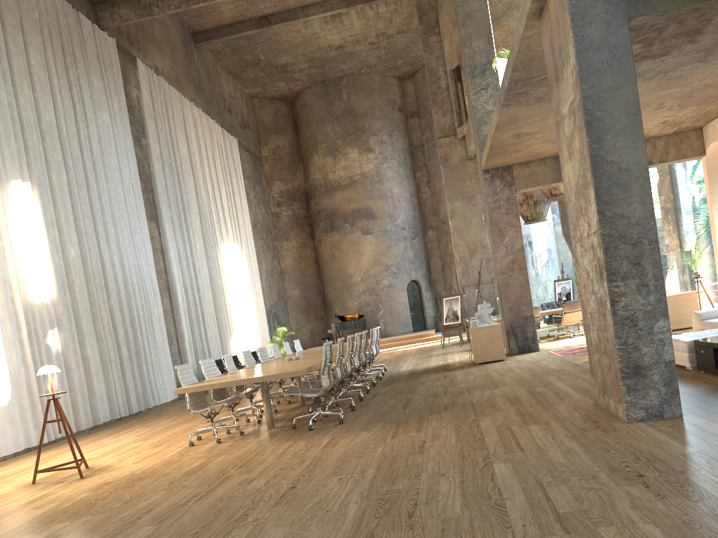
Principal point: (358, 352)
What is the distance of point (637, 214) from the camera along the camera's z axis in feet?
16.6

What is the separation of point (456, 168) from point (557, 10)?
14.4 metres

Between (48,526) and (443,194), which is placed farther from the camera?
(443,194)

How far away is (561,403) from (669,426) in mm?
1700

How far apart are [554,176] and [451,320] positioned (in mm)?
6401

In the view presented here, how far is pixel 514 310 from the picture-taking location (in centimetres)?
1273

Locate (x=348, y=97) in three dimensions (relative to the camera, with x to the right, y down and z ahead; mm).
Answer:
(-460, -10792, 26103)

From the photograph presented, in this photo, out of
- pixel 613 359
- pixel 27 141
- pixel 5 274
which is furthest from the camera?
pixel 27 141

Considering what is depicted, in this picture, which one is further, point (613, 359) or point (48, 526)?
point (613, 359)

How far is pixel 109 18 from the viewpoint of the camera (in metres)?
14.1

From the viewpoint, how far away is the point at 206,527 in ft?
13.6

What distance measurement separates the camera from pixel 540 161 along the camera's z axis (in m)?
12.4

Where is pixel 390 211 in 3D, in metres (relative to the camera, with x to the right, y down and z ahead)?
(1.37, -6.05, 26.52)

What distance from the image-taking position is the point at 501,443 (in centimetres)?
518

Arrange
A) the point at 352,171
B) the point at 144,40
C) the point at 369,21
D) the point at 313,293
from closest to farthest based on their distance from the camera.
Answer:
the point at 144,40 < the point at 369,21 < the point at 352,171 < the point at 313,293

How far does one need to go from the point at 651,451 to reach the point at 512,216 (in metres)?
9.12

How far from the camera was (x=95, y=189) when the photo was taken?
41.4 ft

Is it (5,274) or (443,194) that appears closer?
(5,274)

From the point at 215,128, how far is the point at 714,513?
816 inches

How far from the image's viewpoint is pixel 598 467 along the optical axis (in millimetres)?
4075

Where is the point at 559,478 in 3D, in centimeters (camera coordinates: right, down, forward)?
(129, 82, 397)

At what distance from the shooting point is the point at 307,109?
2693 centimetres

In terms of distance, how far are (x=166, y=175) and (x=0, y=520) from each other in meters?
12.6
